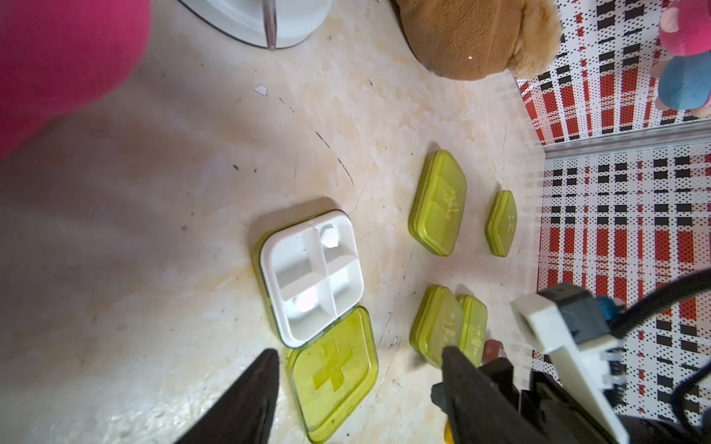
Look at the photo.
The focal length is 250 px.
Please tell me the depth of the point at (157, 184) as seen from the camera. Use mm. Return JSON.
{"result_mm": 114}
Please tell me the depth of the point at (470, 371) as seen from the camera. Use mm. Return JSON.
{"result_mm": 78}
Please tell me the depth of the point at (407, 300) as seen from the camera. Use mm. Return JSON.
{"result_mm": 253}
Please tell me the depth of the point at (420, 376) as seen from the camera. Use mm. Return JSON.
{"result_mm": 272}
